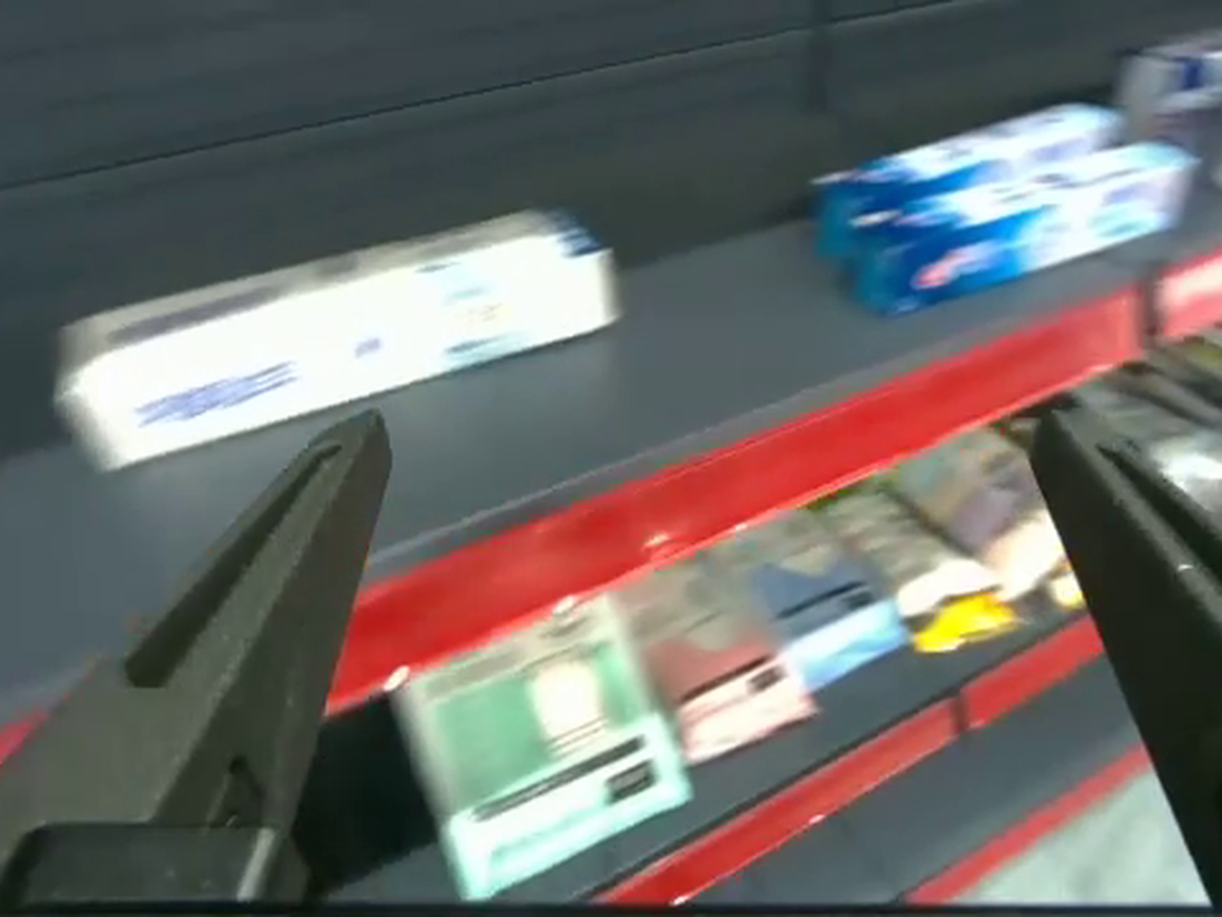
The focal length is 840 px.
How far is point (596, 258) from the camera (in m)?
0.395
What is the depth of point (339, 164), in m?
0.526
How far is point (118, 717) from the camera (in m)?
0.078
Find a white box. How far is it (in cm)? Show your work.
Position in the image: (337, 332)
Endpoints: (314, 262), (353, 397)
Span in the image = √((353 − 314)² + (397 − 262)²) = 141 px
True span ≈ 6.5 cm
Depth = focal length × true span ÷ span in the image = 840 × 6.5 ÷ 141 = 38.7 cm
